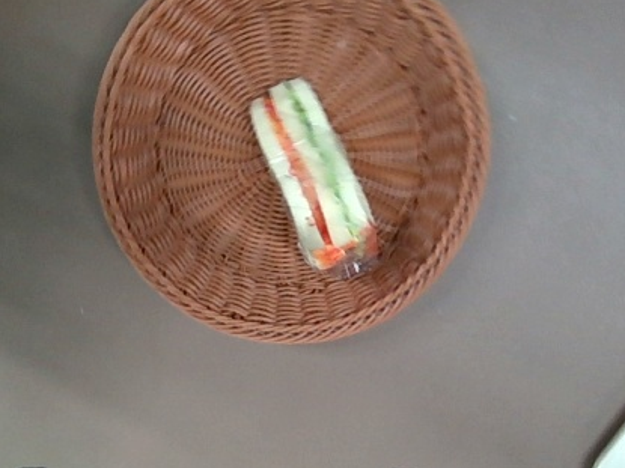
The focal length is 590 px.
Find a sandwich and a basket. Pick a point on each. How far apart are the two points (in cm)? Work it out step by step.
Sandwich: at (312, 175), depth ≈ 39.4 cm
Basket: at (173, 223), depth ≈ 49.7 cm
Gap in the image plane ≈ 11.2 cm
Depth gap = 49.7 - 39.4 = 10.3 cm
Straight-line distance = √(gap in the image plane² + depth gap²) = √(11.2² + 10.3²) = 15.2 cm
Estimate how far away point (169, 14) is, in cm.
41.9
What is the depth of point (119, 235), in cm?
46.8
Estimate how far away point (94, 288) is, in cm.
54.0
